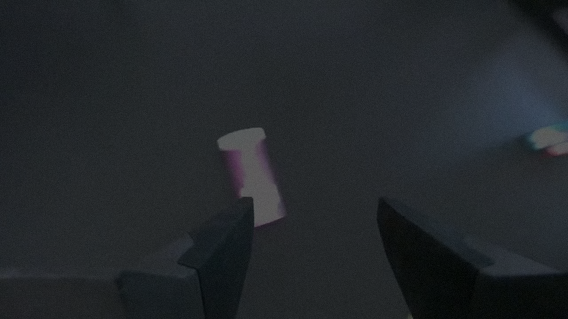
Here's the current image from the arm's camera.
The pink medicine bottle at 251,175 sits 0.102 meters from the gripper's fingertips.
